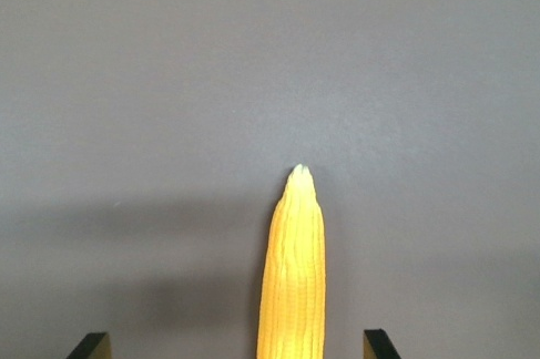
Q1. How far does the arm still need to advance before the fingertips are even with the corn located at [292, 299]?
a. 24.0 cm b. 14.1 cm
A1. b

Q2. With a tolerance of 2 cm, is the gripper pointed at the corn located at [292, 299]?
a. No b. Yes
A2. a

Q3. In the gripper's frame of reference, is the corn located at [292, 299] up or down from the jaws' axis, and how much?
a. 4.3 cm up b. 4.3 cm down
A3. b

